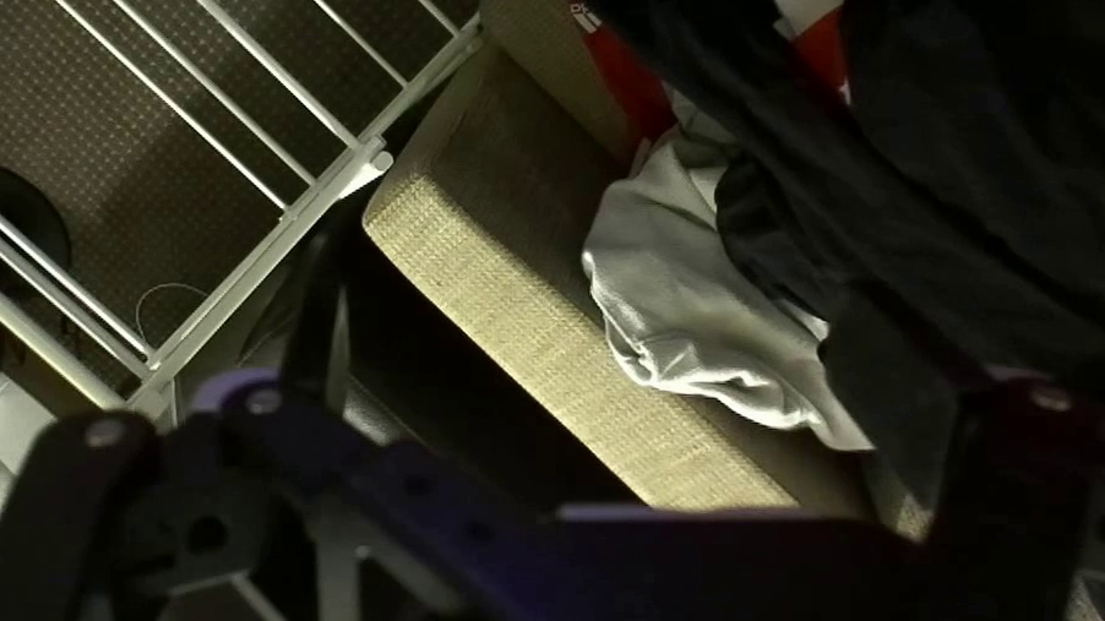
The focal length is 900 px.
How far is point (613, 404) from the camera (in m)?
0.792
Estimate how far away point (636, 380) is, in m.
0.728
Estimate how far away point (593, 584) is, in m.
0.075
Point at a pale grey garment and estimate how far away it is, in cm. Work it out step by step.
Location: (705, 338)
Endpoints: (621, 366), (762, 293)
Size in the image = √((762 − 621)² + (366 − 293)²) = 159 px
Actual size ≈ 13.2 cm
Depth = focal length × actual size / size in the image = 900 × 13.2 / 159 = 74.7 cm
